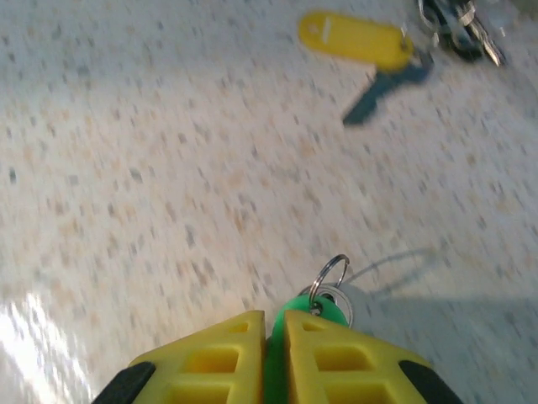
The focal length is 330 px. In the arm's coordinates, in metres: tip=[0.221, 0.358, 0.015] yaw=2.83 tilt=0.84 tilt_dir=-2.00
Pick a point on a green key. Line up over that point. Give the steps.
Green key: at (312, 310)
Going straight down, the gripper lands at: (275, 327)
Offset right in the image ≈ 0.010 m
Offset up in the image ≈ 0.004 m
Image right, in the arm's axes = (cos(yaw), sin(yaw)) = (cos(2.83), sin(2.83)) = (-0.952, 0.307)
Image up, in the arm's axes = (-sin(yaw), cos(yaw)) = (-0.307, -0.952)
Move = offset right × image right + offset up × image up = 0.010 × (-0.952, 0.307) + 0.004 × (-0.307, -0.952) = (-0.011, -0.001) m
New position = tip + move = (0.221, 0.358) + (-0.011, -0.001) = (0.210, 0.357) m
Length of the move = √((-0.011)² + (-0.001)²) = 0.011 m
Lined up already (within 0.02 m)? 0.011 < 0.02, so yes
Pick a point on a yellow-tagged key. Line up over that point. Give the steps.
Yellow-tagged key: at (353, 38)
Going straight down, the gripper lands at: (275, 327)
Offset right in the image ≈ 0.035 m
Offset up in the image ≈ 0.113 m
Image right, in the arm's axes = (cos(yaw), sin(yaw)) = (cos(2.83), sin(2.83)) = (-0.952, 0.307)
Image up, in the arm's axes = (-sin(yaw), cos(yaw)) = (-0.307, -0.952)
Move = offset right × image right + offset up × image up = 0.035 × (-0.952, 0.307) + 0.113 × (-0.307, -0.952) = (-0.068, -0.097) m
New position = tip + move = (0.221, 0.358) + (-0.068, -0.097) = (0.153, 0.261) m
Length of the move = √((-0.068)² + (-0.097)²) = 0.118 m
Lined up already (within 0.02 m)? 0.118 ≥ 0.02, so no
